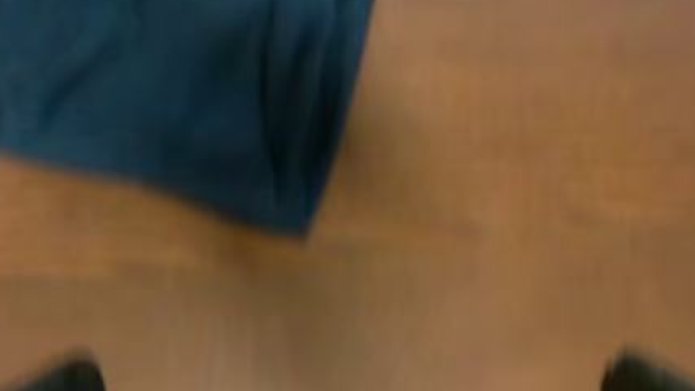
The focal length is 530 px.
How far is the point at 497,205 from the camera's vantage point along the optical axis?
377 mm

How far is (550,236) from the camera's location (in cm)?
37.1

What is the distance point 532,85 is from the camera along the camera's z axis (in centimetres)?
41.3

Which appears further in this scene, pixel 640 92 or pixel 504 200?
pixel 640 92

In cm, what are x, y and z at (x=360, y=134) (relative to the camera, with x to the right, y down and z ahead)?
(1.0, -4.4, 38.8)

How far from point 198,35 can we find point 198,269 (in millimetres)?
148

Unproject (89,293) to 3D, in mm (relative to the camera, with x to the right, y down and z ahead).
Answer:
(-164, 62, 338)

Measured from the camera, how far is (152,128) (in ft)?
0.983

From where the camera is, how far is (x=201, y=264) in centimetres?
34.9

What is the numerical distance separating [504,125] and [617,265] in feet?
0.421

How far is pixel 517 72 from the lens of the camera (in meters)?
0.416

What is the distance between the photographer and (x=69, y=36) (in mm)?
321

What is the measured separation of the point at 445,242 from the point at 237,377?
0.527ft

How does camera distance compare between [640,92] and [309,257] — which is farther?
[640,92]

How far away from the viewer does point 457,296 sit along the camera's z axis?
353mm

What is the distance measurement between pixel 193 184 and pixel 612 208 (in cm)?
29.1

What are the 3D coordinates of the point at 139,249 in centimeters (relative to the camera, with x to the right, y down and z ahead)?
(-13.6, 3.5, 34.9)

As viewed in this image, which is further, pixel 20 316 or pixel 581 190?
pixel 581 190

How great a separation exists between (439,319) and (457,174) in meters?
0.105

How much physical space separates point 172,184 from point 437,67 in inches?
8.77

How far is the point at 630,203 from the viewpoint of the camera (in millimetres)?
385
